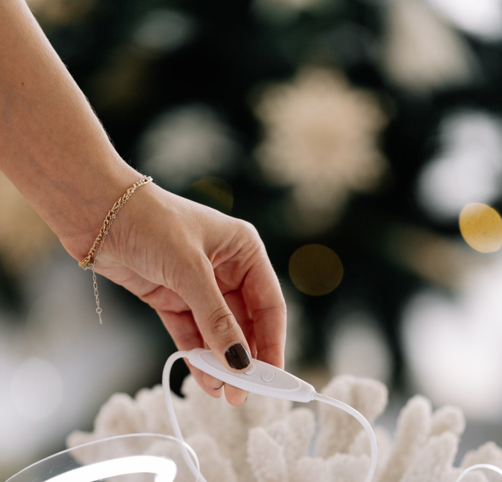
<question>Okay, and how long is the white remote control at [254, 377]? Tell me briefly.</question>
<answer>Roughly 7.5 centimetres.</answer>
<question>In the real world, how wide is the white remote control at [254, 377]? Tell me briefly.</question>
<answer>1.8 centimetres</answer>
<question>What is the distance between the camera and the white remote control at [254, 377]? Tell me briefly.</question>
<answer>Estimated at 43.4 centimetres.</answer>
